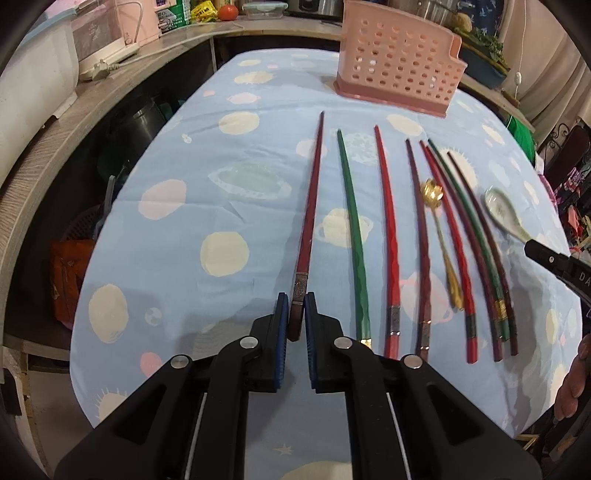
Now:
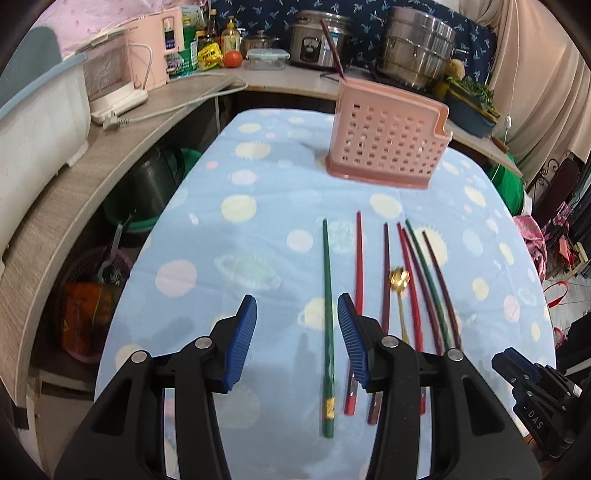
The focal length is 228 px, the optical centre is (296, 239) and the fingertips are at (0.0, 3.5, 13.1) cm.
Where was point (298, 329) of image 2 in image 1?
[317, 245]
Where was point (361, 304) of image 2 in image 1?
[392, 217]
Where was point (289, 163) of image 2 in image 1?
[294, 86]
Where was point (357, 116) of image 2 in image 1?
[366, 32]
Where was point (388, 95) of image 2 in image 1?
[397, 12]
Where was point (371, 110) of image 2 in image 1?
[381, 26]
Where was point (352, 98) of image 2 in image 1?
[360, 14]
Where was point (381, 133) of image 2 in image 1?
[393, 50]
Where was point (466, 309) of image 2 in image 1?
[504, 240]
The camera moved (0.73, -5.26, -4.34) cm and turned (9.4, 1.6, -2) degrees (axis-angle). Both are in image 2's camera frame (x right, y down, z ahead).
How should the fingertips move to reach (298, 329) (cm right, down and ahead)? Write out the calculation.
Match in image 1: (317, 245)
Lens distortion: too large to triangulate
Depth by eye ≈ 19.8 cm
Right of the camera ≈ 0.2 cm
Down from the camera ≈ 8.3 cm
Offset = (right, down, depth) − fingertips = (0.2, 8.3, 19.8) − (0.0, 3.5, 13.1) = (0.2, 4.8, 6.7) cm
Is that point where the fingertips would close? no
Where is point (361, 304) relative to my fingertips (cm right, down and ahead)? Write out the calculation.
Match in image 1: (392, 217)
Lens distortion: too large to triangulate
Depth by eye ≈ 21.6 cm
Right of the camera ≈ 6.5 cm
Down from the camera ≈ 6.5 cm
Offset = (right, down, depth) − fingertips = (6.5, 6.5, 21.6) − (0.0, 3.5, 13.1) = (6.5, 3.0, 8.5) cm
Is that point where the fingertips would close? no
